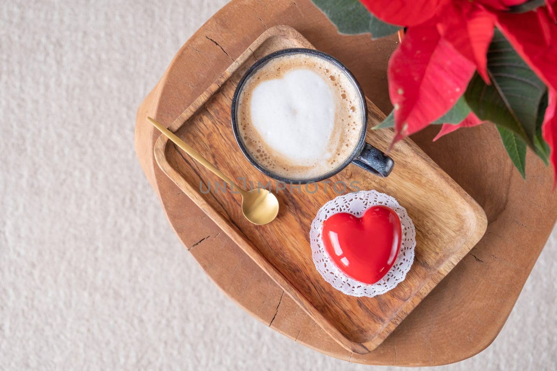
the navy blue ceramic mug seen at (360, 148) camera range: 17 in.
the gold spoon seen at (250, 199) depth from viewpoint: 19 in.
the white paper doily seen at (359, 210) camera distance: 19 in.
the spoon bowl seen at (259, 206)–the heart shaped red cake seen at (363, 242) distance: 3 in.
camera depth of the heart shaped red cake seen at (363, 242): 19 in.
the surface at (238, 277) depth value: 20 in.
